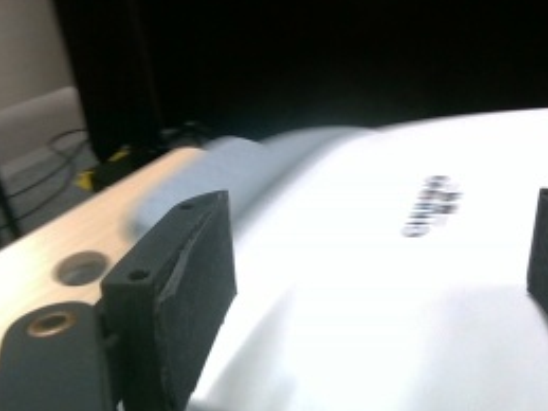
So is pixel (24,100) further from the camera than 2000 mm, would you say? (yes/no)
No
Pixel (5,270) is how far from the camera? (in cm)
49.5 cm
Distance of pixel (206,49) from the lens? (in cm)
133.9 cm
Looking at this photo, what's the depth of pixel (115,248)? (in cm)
52.1 cm
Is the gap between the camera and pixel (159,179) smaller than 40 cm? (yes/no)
No
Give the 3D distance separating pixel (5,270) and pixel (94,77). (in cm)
104.1 cm
